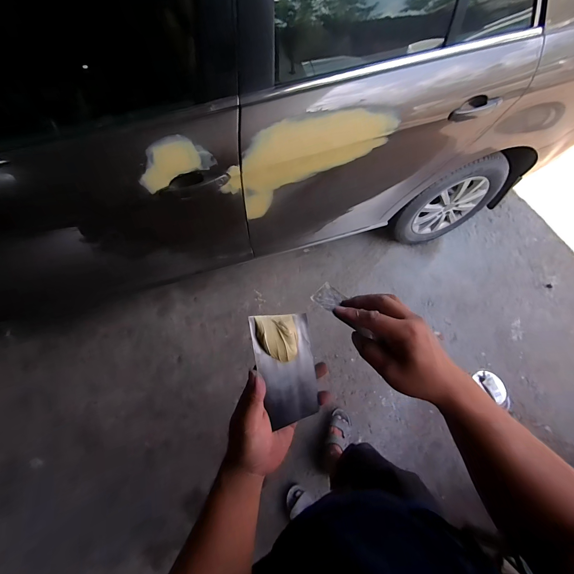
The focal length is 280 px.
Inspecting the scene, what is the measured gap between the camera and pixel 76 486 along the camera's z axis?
1178 mm

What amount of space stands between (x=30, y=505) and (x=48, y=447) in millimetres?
198

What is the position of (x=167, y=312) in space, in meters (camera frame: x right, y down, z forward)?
(-0.637, 0.134, 1.510)

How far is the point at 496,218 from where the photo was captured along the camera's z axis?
1949 millimetres

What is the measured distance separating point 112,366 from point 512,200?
278.9 cm

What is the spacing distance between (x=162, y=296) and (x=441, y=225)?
164.2cm

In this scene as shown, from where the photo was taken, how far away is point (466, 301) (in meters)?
1.589

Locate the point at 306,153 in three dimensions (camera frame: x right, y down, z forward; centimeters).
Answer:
(5.9, -41.4, 87.6)

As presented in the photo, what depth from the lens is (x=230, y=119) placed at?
75.2 centimetres

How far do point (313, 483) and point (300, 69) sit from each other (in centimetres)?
258.2

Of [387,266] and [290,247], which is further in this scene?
[387,266]

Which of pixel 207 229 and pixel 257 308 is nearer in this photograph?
pixel 207 229

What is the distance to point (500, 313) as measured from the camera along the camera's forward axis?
1566 millimetres

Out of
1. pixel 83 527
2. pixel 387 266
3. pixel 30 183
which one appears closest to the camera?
pixel 30 183

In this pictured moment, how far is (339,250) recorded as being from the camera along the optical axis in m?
1.715

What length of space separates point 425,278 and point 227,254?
1148mm

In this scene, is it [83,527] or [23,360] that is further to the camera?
[23,360]

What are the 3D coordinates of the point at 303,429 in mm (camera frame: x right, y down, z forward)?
(69, 623, 1244)

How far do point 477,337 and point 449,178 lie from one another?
83.5 cm

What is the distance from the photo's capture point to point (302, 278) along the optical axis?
1635mm

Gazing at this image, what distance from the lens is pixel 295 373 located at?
339mm

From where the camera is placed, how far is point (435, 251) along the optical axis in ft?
5.732

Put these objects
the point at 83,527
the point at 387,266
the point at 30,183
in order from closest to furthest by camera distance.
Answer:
the point at 30,183 → the point at 83,527 → the point at 387,266
